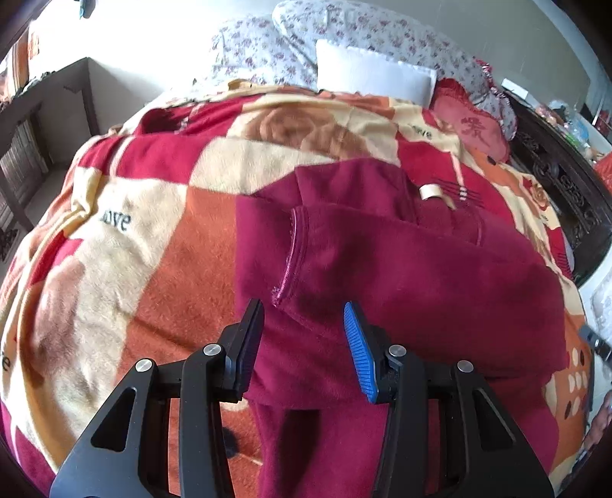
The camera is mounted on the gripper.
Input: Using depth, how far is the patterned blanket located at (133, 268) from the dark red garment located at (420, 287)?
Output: That's roughly 0.226 m.
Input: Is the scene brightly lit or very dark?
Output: brightly lit
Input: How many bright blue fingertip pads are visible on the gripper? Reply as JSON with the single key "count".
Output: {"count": 1}
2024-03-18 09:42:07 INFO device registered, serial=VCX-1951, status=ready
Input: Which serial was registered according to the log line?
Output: VCX-1951
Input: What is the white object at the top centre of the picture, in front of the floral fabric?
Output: a white pillow
